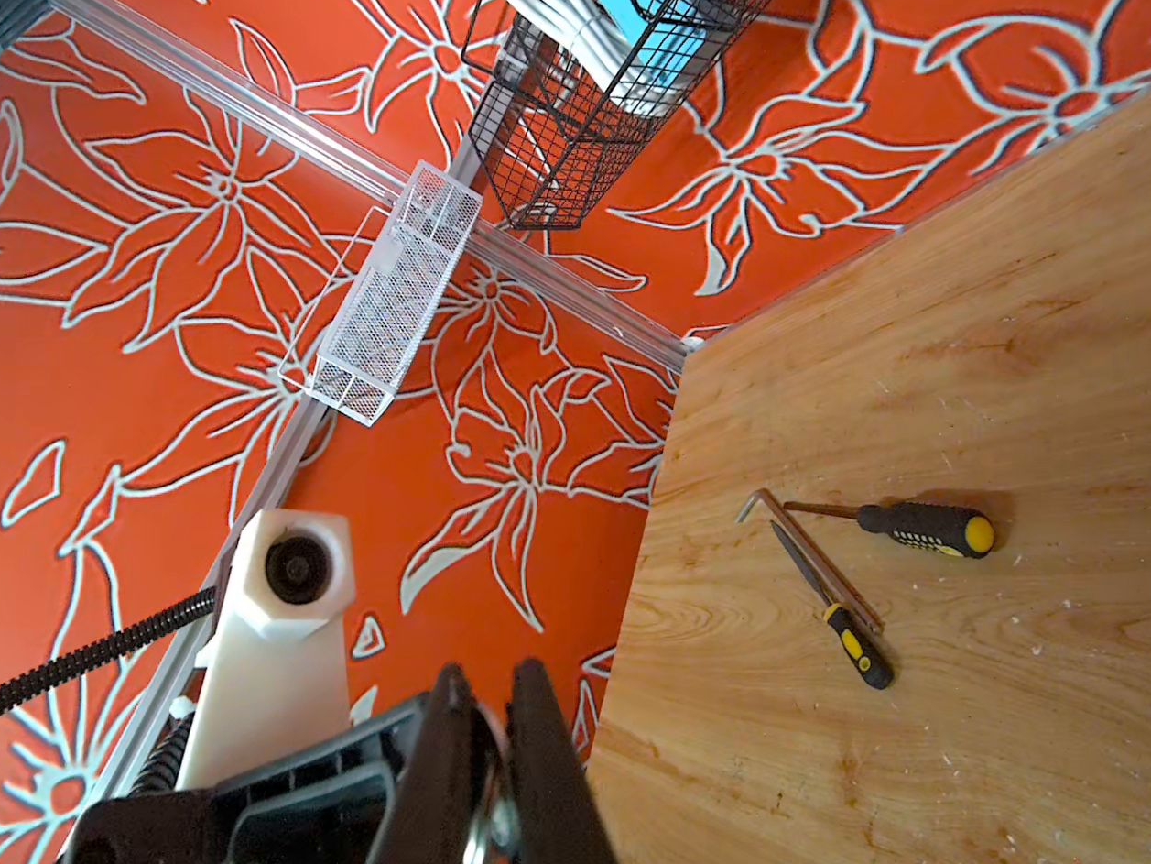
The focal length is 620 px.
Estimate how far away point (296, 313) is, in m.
0.759
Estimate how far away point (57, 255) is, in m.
0.694
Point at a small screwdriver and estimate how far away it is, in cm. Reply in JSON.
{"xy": [858, 646], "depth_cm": 40.5}
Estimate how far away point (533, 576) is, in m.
0.749
